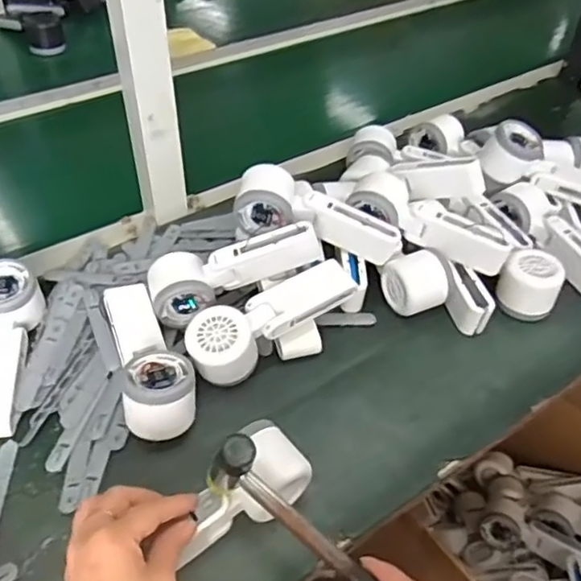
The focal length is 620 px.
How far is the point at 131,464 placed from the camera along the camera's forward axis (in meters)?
0.51

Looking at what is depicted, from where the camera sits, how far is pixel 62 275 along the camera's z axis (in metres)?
0.64

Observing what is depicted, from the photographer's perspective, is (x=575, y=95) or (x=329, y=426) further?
(x=575, y=95)

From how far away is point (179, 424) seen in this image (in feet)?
1.66

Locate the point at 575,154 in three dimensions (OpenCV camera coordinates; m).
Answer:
(0.357, -0.171, 0.777)

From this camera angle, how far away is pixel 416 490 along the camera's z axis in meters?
0.50

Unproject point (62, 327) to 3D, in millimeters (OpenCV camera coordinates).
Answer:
(-214, 35, 582)

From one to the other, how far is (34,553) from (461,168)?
1.739 feet

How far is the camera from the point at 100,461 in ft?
1.66

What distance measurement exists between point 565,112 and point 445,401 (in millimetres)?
674

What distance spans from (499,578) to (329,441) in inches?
19.74

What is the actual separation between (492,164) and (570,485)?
1.890 feet

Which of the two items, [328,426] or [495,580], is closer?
[328,426]

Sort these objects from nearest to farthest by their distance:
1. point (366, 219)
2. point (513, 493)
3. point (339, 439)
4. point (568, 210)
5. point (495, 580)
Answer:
point (339, 439) < point (366, 219) < point (568, 210) < point (495, 580) < point (513, 493)

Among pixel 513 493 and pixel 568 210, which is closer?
pixel 568 210

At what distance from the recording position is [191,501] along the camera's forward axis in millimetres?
432

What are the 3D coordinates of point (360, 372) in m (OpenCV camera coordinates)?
(0.065, 0.077, 0.578)

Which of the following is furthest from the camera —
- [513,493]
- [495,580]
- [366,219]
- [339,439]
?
[513,493]

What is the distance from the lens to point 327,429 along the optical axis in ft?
1.76

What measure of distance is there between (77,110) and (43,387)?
826 millimetres

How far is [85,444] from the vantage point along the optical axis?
0.51 m

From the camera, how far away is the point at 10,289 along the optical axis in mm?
576

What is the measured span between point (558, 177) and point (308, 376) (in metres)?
0.38
